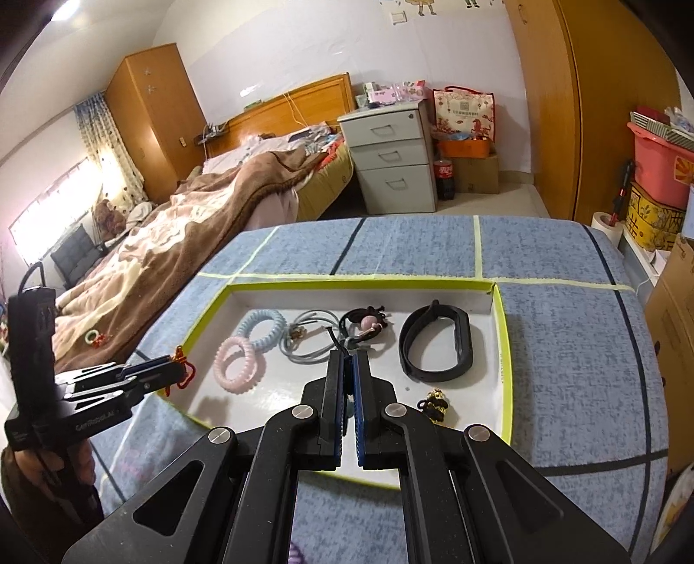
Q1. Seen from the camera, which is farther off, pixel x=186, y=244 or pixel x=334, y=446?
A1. Pixel x=186, y=244

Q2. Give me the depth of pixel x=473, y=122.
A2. ~1095 mm

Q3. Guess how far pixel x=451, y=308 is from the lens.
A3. ~194 mm

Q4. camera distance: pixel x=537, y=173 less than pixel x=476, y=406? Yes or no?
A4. No

